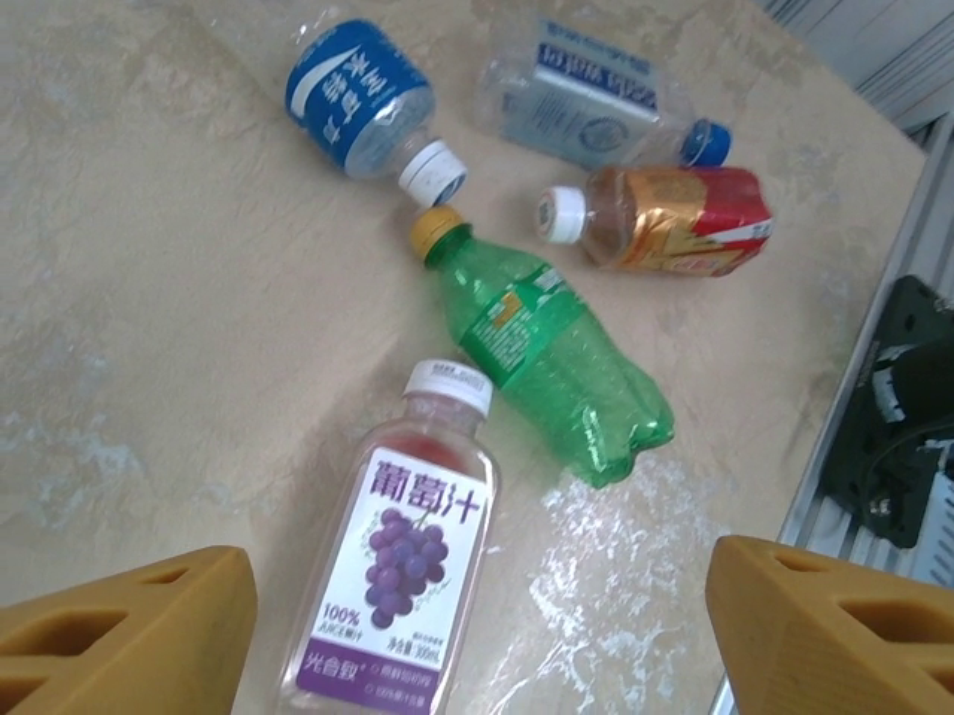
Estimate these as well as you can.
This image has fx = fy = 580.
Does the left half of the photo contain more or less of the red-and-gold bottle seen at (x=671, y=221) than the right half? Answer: Less.
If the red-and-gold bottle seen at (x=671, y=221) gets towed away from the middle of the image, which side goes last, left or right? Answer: Left.
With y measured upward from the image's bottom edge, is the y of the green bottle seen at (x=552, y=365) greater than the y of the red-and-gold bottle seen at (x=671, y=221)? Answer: No.
